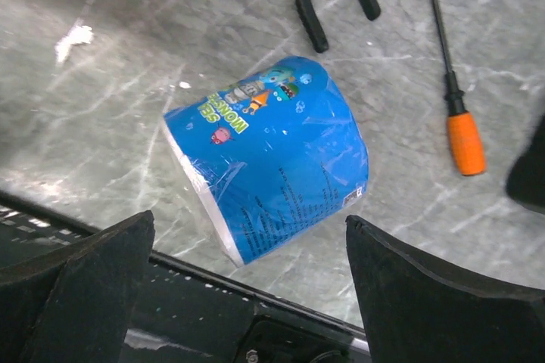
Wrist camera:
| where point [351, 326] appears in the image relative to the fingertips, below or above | Below |
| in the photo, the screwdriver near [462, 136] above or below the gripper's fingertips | Above |
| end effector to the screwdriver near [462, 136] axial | 16 cm |
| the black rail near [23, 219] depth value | 25 cm |
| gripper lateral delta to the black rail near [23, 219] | Left 17 cm |
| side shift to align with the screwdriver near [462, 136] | Right 21 cm |
